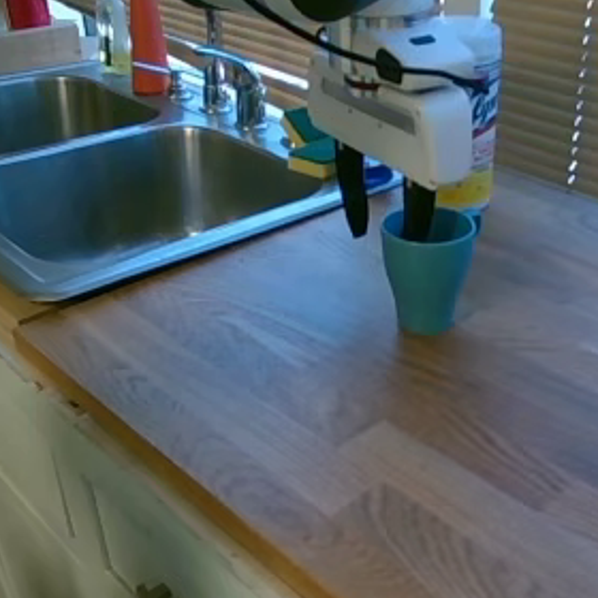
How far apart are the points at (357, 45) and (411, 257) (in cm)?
18.6
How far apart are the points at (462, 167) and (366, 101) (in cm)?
11.0
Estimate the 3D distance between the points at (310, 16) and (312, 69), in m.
0.191
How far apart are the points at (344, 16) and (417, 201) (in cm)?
17.1
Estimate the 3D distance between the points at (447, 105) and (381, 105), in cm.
7.5
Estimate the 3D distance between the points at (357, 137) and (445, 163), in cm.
11.5
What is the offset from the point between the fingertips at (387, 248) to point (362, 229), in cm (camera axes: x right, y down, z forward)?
-2.5, -2.1, 2.5
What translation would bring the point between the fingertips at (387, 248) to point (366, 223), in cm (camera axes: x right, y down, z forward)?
-2.1, -2.7, 2.5
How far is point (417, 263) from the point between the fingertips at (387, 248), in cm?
4.7
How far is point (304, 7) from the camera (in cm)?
55.0
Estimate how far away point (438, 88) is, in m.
0.621
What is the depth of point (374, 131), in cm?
69.4
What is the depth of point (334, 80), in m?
0.727
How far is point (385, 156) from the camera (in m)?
0.693
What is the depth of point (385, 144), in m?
0.687
